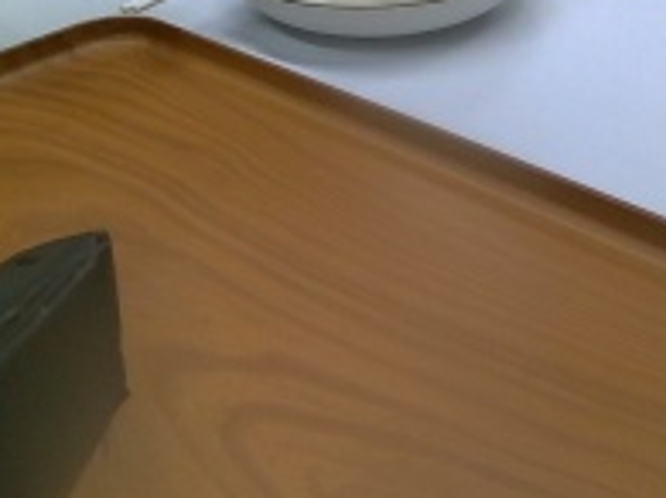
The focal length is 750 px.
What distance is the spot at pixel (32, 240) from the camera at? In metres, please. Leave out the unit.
0.277
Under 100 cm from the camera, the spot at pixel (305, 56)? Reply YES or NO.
YES.
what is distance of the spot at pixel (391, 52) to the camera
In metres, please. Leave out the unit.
0.383
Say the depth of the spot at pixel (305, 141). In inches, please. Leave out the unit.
12.4
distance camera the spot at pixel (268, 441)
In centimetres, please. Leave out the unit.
20.4
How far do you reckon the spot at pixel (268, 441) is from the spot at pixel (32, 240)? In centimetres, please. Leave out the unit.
13.0
